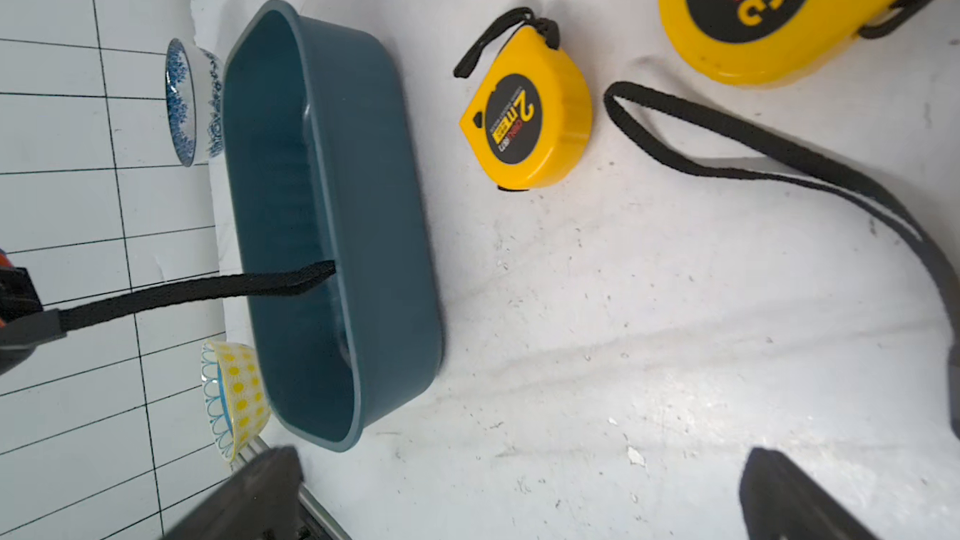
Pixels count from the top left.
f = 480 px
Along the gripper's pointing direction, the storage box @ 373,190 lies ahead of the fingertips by 17.4 centimetres.
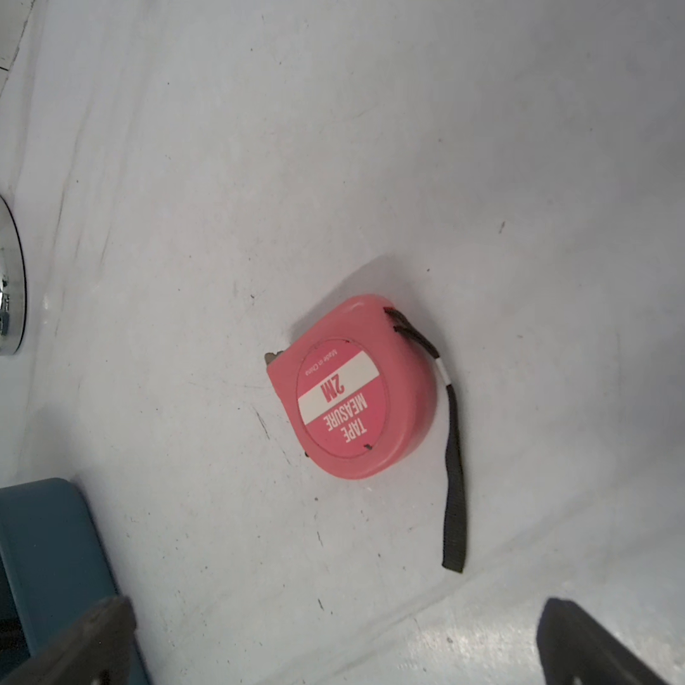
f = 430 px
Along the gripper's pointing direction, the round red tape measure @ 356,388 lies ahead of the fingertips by 7.3 centimetres.
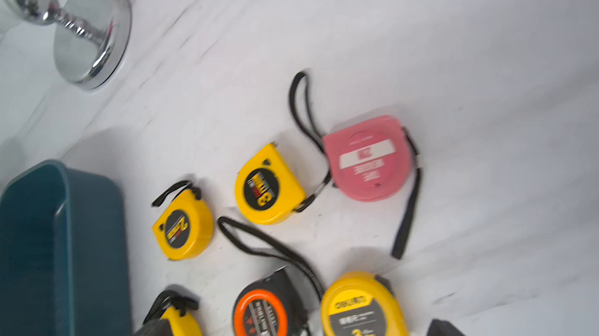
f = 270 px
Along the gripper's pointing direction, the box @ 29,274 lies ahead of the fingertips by 19.4 centimetres.
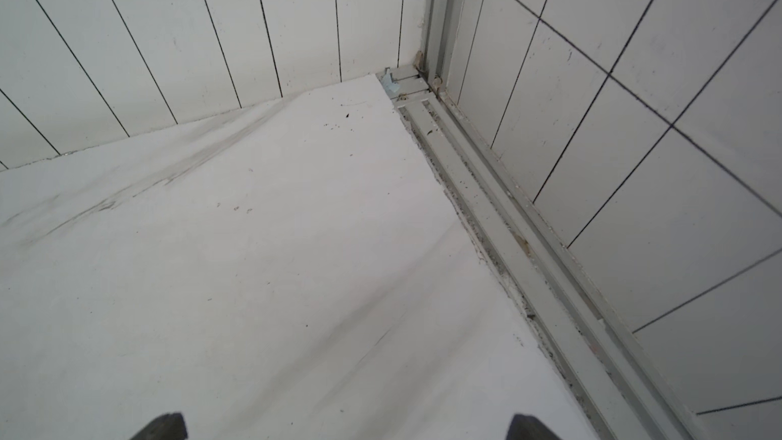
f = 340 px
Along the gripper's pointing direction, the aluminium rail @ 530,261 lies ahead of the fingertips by 17.2 centimetres.
